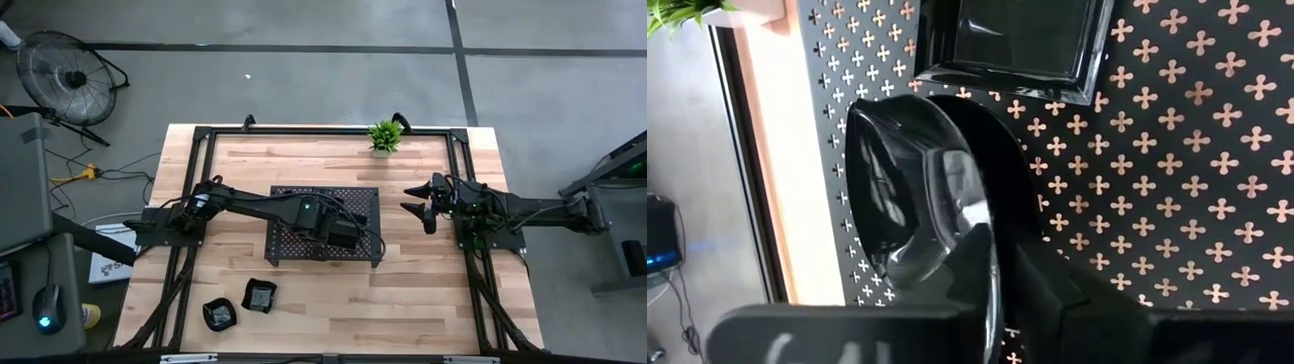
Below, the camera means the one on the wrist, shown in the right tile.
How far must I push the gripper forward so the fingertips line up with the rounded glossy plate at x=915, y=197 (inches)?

Approx. 0.9 in.

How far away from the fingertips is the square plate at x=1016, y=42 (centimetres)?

Approx. 7.2 cm.

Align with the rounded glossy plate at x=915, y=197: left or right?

Left.

